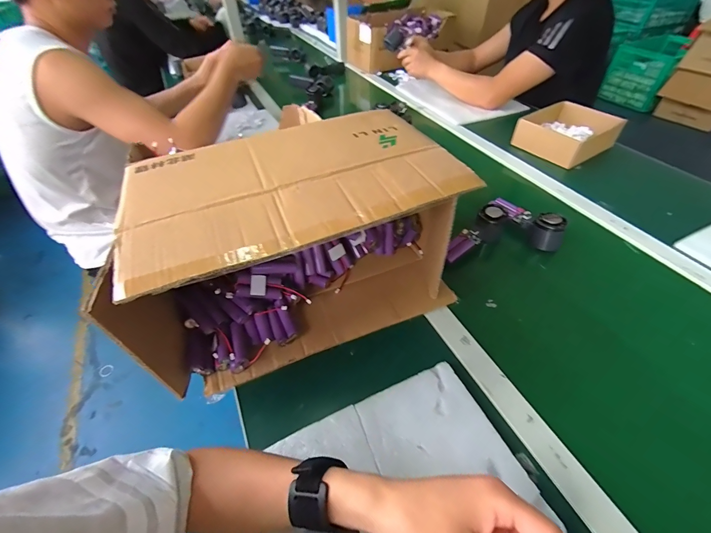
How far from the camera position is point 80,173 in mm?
781

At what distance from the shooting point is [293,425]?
0.415 m

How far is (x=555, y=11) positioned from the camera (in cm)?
102.4

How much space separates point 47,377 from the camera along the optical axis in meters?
1.547

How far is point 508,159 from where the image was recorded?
92.1cm

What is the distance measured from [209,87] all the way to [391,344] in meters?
0.739

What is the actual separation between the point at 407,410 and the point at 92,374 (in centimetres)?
134.9

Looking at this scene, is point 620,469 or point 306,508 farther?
point 620,469

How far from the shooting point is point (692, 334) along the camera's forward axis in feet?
1.573

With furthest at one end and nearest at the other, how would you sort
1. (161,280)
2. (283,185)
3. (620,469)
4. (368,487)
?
(620,469) → (283,185) → (161,280) → (368,487)

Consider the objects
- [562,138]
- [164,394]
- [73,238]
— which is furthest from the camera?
[164,394]

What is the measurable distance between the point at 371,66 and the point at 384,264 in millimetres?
1113

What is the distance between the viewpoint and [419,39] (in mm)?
1156

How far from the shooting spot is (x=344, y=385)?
442mm

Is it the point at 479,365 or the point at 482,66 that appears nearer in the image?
the point at 479,365

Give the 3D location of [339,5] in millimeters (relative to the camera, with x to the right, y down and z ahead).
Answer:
(-68, -1071, 1351)

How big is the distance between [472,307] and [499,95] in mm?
826

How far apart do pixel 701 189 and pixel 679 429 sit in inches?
22.70

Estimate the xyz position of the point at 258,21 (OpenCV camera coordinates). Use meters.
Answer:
(-0.575, -1.443, 1.941)

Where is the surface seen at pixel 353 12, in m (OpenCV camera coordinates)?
(-0.009, -1.038, 1.349)

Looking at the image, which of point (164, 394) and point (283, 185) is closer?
point (283, 185)

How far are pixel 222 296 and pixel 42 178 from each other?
0.654 metres

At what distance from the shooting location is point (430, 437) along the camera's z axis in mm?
392
